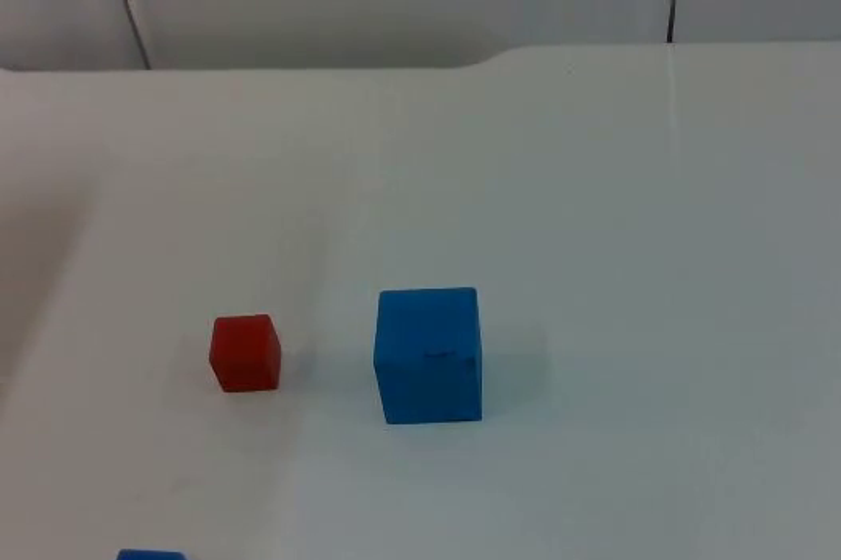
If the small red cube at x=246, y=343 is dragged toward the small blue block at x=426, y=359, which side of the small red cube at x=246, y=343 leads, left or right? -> right
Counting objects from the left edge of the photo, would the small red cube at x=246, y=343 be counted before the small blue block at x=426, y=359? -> yes
